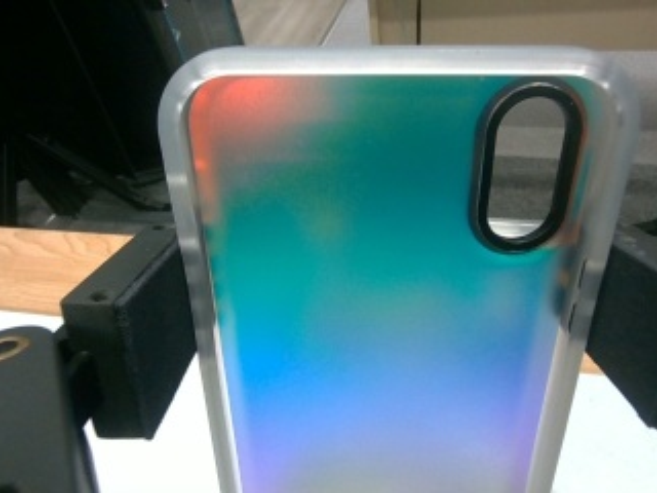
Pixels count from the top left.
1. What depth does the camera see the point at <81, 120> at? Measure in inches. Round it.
approx. 50 inches
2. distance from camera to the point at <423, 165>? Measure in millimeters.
approx. 75 millimeters
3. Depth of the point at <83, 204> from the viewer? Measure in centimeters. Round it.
approx. 149 centimeters
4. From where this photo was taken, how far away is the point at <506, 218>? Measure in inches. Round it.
approx. 48 inches
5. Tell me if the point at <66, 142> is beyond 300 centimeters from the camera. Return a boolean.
false
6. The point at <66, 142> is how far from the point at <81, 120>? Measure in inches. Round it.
approx. 5 inches
